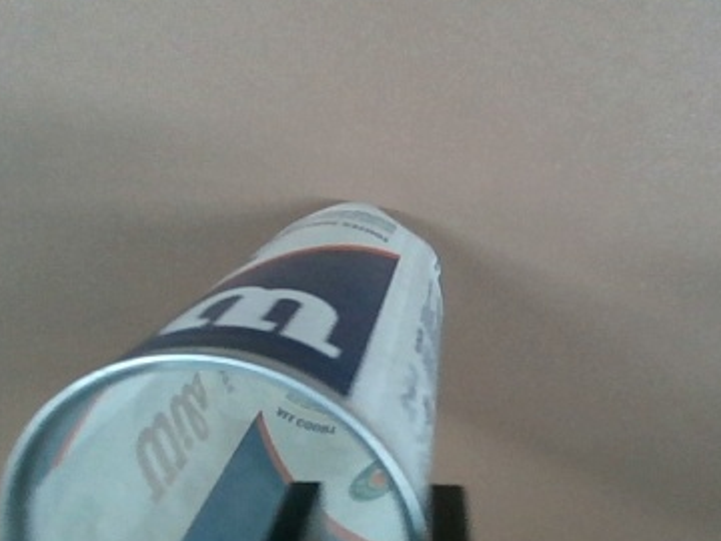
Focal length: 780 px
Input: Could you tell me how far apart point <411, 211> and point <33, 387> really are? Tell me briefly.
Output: The 3D distance between point <411, 211> and point <33, 387> comes to 18.8 centimeters.
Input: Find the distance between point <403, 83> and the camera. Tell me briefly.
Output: The depth of point <403, 83> is 31.7 centimeters.
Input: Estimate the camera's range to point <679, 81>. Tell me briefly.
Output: Point <679, 81> lies at roughly 30.6 centimeters from the camera.
